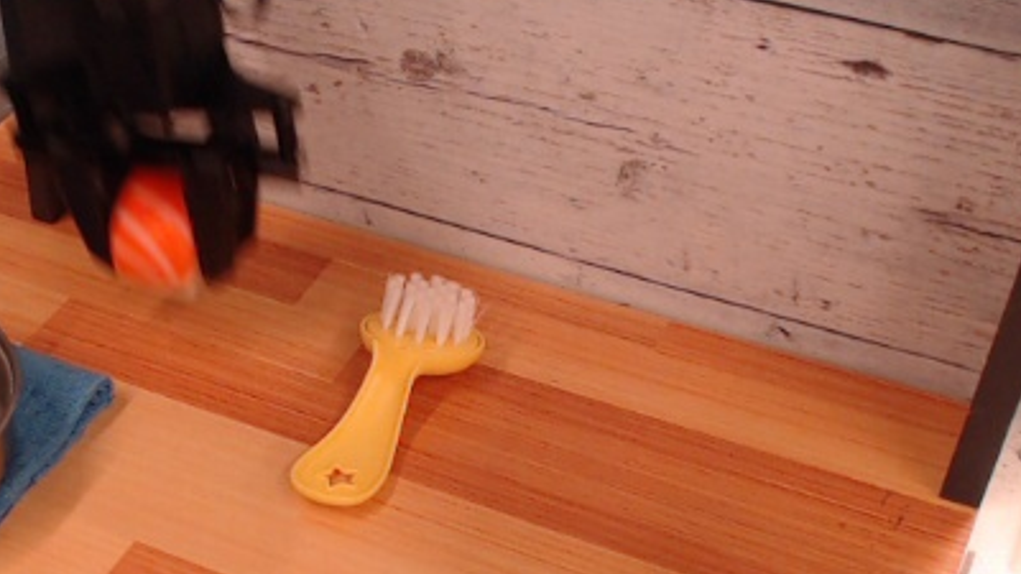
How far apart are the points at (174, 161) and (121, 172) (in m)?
0.039
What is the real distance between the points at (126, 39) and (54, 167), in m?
0.057
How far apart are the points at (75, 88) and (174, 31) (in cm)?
4.0
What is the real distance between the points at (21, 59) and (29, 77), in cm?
1.2
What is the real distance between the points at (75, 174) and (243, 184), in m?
0.055
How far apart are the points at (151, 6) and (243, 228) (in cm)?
9.2
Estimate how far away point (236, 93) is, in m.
0.479
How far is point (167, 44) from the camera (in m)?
0.465
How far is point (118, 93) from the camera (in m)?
0.477
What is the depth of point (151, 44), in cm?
46.0
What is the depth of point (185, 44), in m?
0.477
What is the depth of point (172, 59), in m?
0.470
